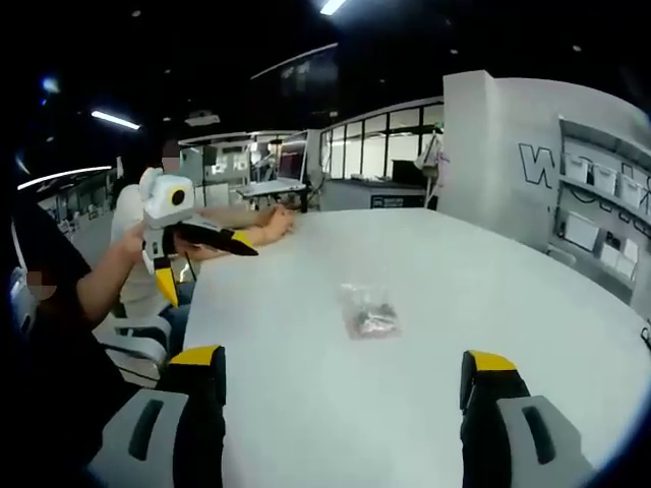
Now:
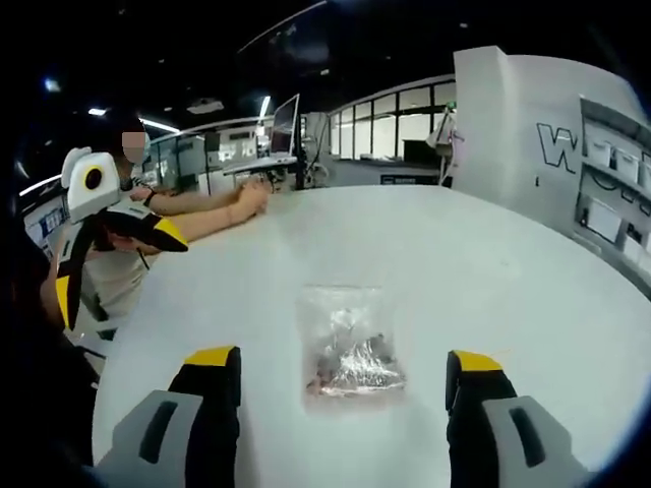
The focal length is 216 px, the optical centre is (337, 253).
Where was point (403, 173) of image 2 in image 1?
[392, 193]
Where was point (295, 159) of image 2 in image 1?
[304, 186]
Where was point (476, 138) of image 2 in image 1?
[461, 160]
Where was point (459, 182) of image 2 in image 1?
[444, 201]
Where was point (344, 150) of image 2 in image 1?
[334, 169]
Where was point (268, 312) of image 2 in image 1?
[317, 301]
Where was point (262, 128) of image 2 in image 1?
[256, 143]
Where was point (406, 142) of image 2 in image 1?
[395, 162]
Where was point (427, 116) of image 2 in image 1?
[416, 137]
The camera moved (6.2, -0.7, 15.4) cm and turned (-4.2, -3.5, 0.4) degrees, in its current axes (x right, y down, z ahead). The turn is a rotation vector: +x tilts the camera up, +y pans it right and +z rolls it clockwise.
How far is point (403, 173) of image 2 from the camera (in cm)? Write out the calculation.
Match in image 1: (392, 193)
Lens distortion: too large to triangulate
Depth: about 231.2 cm
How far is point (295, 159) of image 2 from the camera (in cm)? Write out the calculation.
Match in image 1: (304, 186)
Lens distortion: too large to triangulate
Depth: about 68.0 cm
